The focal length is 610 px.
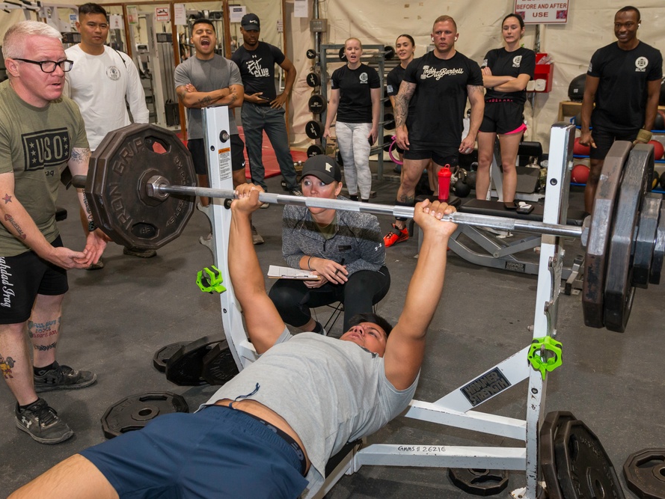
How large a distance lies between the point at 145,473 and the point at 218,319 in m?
1.76

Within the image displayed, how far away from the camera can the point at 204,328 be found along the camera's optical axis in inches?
113

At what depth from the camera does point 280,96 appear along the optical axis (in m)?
4.66

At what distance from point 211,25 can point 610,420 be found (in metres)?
3.13

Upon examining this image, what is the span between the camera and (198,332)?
2837 mm

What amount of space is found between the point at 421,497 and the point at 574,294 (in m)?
1.75

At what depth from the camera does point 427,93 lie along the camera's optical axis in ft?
12.4

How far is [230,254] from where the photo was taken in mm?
1761

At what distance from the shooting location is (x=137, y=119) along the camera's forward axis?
3.37 meters

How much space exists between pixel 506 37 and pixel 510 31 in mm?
51

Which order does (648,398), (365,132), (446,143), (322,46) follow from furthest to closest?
(322,46), (365,132), (446,143), (648,398)

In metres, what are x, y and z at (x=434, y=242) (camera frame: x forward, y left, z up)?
(1.45, -0.24, 0.02)

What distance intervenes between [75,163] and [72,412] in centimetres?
91

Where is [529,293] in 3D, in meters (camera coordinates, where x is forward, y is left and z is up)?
(3.23, -1.06, -0.24)

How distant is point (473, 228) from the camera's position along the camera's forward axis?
368 cm

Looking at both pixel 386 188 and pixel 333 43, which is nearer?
pixel 386 188

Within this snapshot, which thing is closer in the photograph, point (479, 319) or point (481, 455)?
point (481, 455)

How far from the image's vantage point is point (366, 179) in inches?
184

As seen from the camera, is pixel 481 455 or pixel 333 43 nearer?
pixel 481 455

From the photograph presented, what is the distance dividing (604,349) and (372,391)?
4.95 feet

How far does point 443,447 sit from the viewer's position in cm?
177

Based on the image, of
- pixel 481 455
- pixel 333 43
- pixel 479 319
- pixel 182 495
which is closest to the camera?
pixel 182 495

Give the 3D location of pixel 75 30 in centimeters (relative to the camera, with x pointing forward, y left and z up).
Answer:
(703, 295, 252)
